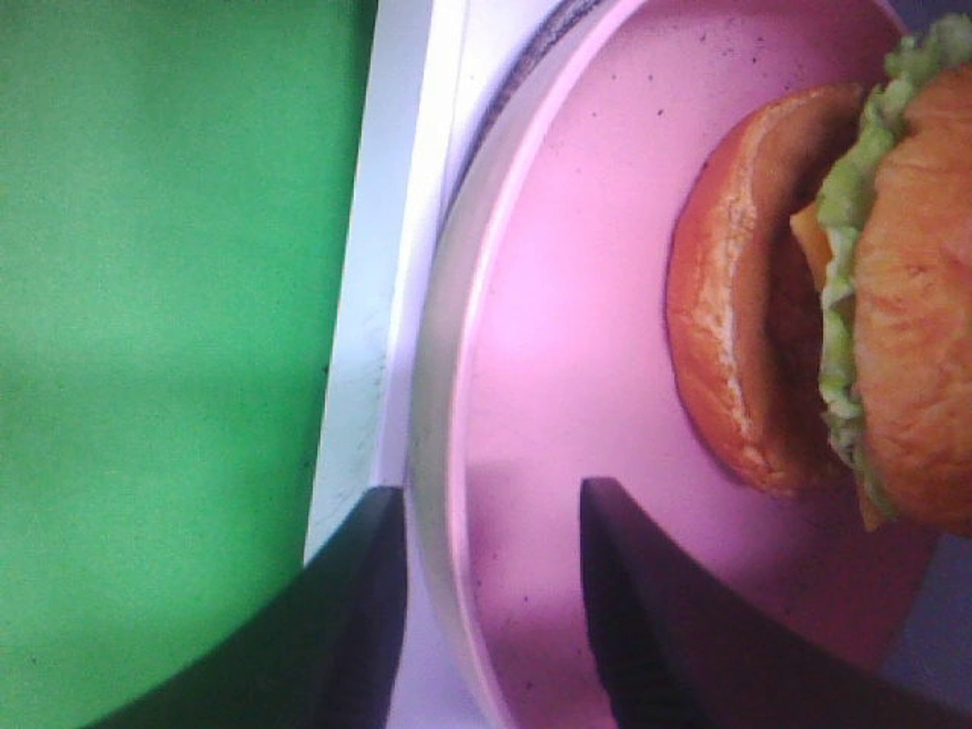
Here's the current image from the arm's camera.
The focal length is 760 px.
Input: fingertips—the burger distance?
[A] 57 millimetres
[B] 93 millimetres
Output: B
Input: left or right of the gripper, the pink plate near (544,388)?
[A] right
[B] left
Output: A
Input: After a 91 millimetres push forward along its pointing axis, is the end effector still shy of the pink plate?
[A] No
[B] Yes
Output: A
